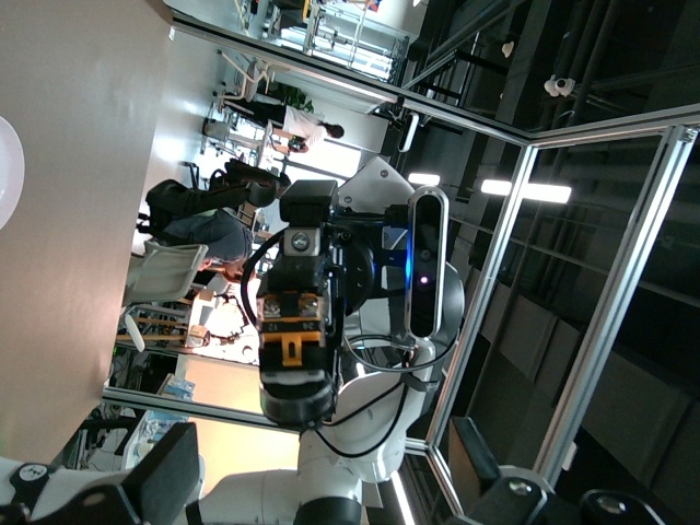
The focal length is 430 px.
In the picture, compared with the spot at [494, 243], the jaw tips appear lower.
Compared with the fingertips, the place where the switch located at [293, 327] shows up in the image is higher.
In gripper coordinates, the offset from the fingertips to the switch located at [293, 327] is 3.5 cm to the left, 0.3 cm up and 15.9 cm forward.
